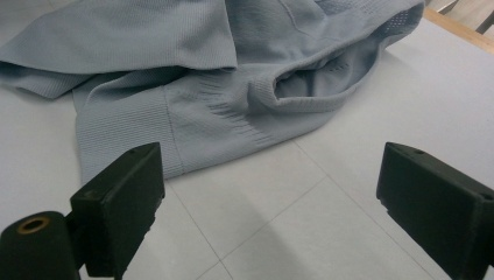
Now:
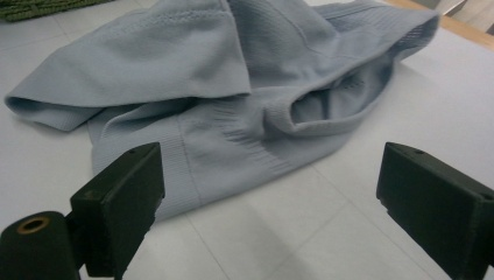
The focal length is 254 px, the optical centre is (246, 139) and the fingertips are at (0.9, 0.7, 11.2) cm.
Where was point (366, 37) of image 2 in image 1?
[352, 20]
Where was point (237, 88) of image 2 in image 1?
[223, 61]
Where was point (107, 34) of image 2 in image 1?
[94, 1]
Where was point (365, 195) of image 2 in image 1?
[342, 171]
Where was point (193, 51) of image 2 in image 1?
[182, 22]
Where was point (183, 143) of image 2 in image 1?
[168, 111]
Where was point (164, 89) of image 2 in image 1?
[152, 57]
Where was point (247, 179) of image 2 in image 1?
[230, 150]
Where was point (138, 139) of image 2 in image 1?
[123, 107]
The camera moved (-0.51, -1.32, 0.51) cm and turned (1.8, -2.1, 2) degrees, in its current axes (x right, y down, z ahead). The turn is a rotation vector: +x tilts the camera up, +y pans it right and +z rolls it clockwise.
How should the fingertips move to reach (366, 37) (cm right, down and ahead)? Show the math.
Match in image 1: (352, 20)
Lens distortion: small
Corrected for the turn = (352, 20) rotated by (-1.8, 2.1, -2) degrees = (357, 24)
Shift in y = 24 - 37 = -13 px
Pixels from centre = 24 - 139 = -115 px
Depth = (focal length * move down - pixels from centre * move ahead) / shift = (254 * (-1.32) - (-115) * 0.51) / (-13) = (-335.28 - (-58.65)) / (-13) = -276.63 / (-13) = 21.3 cm
Right of the camera = (x - centre x) * depth / focal length = (366 - 246) * 21.3 / 254 = 10.1 cm
Down from the camera = (y - centre y) * depth / focal length = (37 - 139) * 21.3 / 254 = -8.6 cm
Offset = (right, down, depth) - fingertips = (10.1, -8.6, 21.3) - (0.9, 0.7, 11.2) = (9.2, -9.3, 10.1) cm
Would the fingertips close on that exact spot? no
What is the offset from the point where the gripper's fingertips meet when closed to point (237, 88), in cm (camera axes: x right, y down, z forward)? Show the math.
Match in image 1: (223, 61)
Lens distortion: small
Corrected for the turn = (223, 61) rotated by (-1.8, 2.1, -2) degrees = (230, 71)
Shift in y = 71 - 88 = -17 px
Pixels from centre = 71 - 139 = -68 px
Depth = (focal length * move down - pixels from centre * move ahead) / shift = (254 * (-1.32) - (-68) * 0.51) / (-17) = (-335.28 - (-34.68)) / (-17) = -300.6 / (-17) = 17.7 cm
Right of the camera = (x - centre x) * depth / focal length = (237 - 246) * 17.7 / 254 = -0.6 cm
Down from the camera = (y - centre y) * depth / focal length = (88 - 139) * 17.7 / 254 = -3.6 cm
Offset = (right, down, depth) - fingertips = (-0.6, -3.6, 17.7) - (0.9, 0.7, 11.2) = (-1.5, -4.3, 6.5) cm
Would the fingertips close on that exact spot? no
